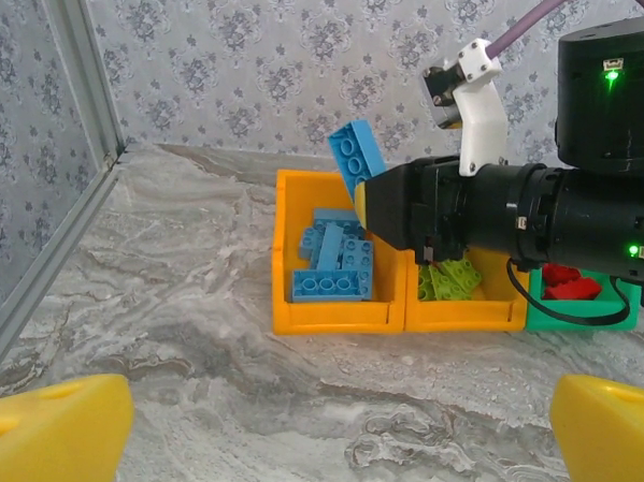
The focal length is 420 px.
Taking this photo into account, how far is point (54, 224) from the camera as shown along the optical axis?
0.548 meters

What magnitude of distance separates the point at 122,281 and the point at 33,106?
0.238m

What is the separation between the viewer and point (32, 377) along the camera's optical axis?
35.8 cm

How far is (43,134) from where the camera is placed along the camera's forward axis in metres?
0.510

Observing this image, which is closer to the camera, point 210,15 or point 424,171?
point 424,171

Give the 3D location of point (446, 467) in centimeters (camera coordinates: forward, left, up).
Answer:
(33.0, -9.9, -18.1)

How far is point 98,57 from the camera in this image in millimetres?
564

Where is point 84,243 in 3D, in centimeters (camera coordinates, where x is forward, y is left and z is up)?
(47.3, 26.4, -0.2)

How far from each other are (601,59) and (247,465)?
338mm

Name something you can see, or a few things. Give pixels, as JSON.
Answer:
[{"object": "green bin", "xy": [554, 306]}]

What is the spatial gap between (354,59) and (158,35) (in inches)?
10.12

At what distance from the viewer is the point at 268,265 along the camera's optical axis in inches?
18.57

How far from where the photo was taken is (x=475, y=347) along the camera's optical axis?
0.415 metres

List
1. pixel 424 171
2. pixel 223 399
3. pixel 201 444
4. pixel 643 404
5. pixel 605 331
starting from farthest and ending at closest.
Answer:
1. pixel 605 331
2. pixel 223 399
3. pixel 201 444
4. pixel 424 171
5. pixel 643 404

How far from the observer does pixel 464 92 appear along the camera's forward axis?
0.251 metres

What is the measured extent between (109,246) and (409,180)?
14.01 inches

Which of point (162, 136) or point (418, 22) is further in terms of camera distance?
point (162, 136)

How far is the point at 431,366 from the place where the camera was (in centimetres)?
39.6
